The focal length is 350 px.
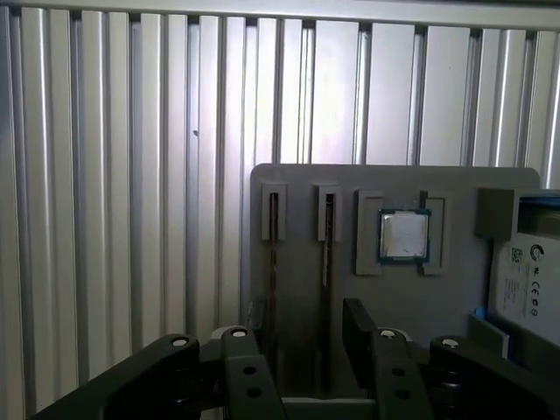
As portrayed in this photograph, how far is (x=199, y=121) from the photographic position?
240 millimetres

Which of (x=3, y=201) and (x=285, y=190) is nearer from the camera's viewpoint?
(x=285, y=190)

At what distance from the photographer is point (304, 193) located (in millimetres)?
239

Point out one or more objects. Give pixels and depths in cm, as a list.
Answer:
- square silver processor chip [405,234]: 23.2 cm
- ram [329,254]: 23.4 cm
- grey moulded tray [456,306]: 25.1 cm

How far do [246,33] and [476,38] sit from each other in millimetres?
162

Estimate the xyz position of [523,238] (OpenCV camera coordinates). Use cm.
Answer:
(15.1, 1.5, 21.3)

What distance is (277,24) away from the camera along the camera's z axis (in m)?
0.236

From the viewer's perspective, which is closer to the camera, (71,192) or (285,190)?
(285,190)

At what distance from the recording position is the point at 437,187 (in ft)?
0.792

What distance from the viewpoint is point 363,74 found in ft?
0.791

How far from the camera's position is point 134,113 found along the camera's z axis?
240mm

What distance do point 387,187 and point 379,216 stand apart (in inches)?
0.86

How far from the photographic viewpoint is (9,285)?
24.8 cm

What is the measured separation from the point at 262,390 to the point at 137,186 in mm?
200

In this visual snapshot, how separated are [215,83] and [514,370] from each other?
0.225m

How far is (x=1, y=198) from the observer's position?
24.2 centimetres

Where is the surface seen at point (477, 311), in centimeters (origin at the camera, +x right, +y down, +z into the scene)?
(14.3, 7.1, 25.0)
